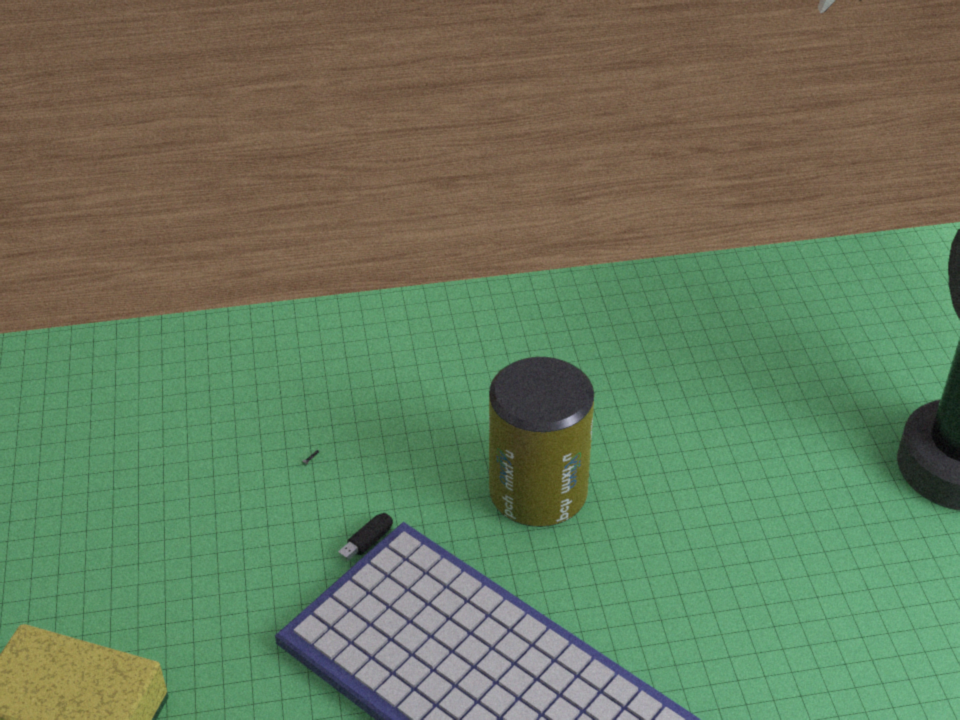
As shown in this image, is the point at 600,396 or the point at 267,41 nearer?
the point at 600,396

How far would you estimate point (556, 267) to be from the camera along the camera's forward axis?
2.725 meters

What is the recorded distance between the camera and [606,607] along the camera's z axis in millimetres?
997

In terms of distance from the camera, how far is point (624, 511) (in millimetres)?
1060

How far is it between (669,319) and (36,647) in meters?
0.577

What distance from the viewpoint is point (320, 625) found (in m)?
0.967

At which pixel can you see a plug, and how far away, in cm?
[366,536], 102.8 cm

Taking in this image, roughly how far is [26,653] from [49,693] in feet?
0.122

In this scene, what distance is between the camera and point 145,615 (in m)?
0.994

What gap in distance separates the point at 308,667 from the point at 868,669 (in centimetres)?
37.7

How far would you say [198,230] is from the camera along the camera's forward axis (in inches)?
110.79

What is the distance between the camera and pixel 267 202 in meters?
2.878

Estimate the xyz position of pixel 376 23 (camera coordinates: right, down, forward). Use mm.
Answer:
(-245, -798, 3377)

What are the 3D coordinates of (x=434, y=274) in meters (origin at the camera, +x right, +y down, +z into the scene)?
(-0.087, -0.163, 2.712)

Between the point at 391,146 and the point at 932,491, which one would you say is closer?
the point at 932,491

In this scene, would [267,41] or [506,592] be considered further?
[267,41]

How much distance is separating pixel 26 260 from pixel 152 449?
1775 millimetres

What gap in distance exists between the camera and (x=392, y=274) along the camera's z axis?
271.3cm
